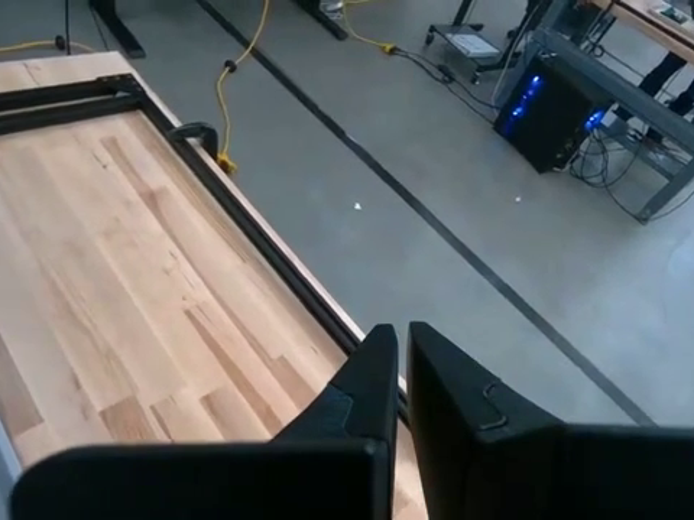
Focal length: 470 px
Point (271, 20) further away than point (291, 119)?
a. Yes b. No
a
Give me the depth of point (524, 35).
a. 1.97 metres b. 3.18 metres
b
What's the depth of point (516, 142) in this frame?
a. 5.16 metres b. 1.55 metres c. 2.83 metres d. 0.85 metres
c
Estimate, in the real 3D scene, the distance from point (587, 139) to point (524, 35).
a. 0.18 metres b. 0.31 metres c. 0.94 metres d. 0.54 metres
c
Quick check: how far is point (516, 142) from point (291, 119)?
a. 0.80 metres b. 1.37 metres c. 2.37 metres d. 0.46 metres
b
Distance, point (256, 28) to point (271, 20)?
a. 0.35 metres b. 0.72 metres c. 1.49 metres d. 0.17 metres
d
